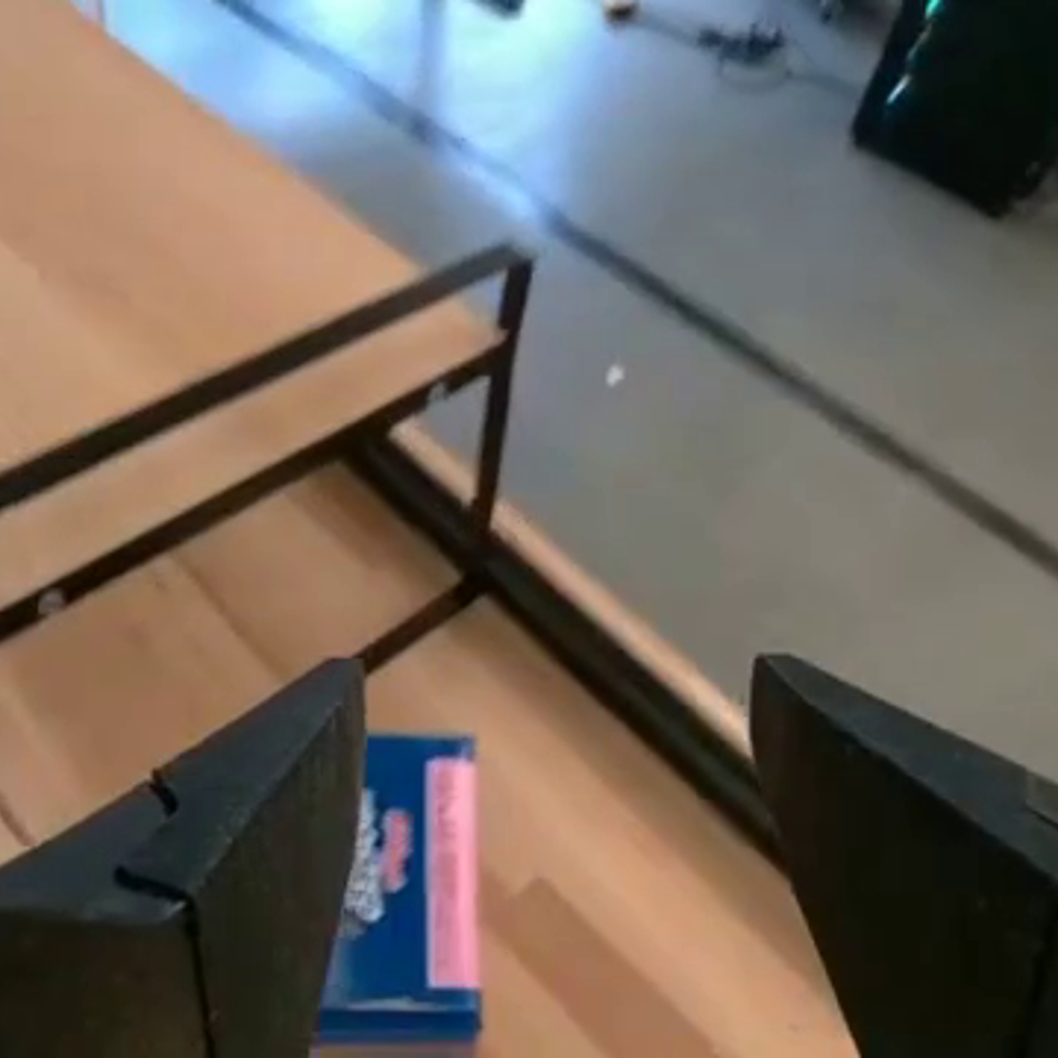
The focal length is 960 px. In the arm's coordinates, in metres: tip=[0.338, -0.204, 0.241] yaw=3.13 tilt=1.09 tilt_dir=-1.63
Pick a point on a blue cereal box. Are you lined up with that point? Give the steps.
Blue cereal box: at (407, 956)
Spot straight below the gripper: (477, 1015)
Offset right in the image ≈ -0.016 m
Offset up in the image ≈ 0.011 m
Image right, in the arm's axes = (cos(yaw), sin(yaw)) = (cos(3.13), sin(3.13)) = (-1.000, 0.012)
Image up, in the arm's axes = (-sin(yaw), cos(yaw)) = (-0.012, -1.000)
Move = offset right · image right + offset up · image up = -0.016 · (-1.000, 0.012) + 0.011 · (-0.012, -1.000) = (0.016, -0.011) m
Target = tip + move = (0.338, -0.204) + (0.016, -0.011) = (0.354, -0.215) m
Distance to move = √(0.016² + (-0.011)²) = 0.019 m
Lined up (within 0.02 m)? 0.019 < 0.02, so yes
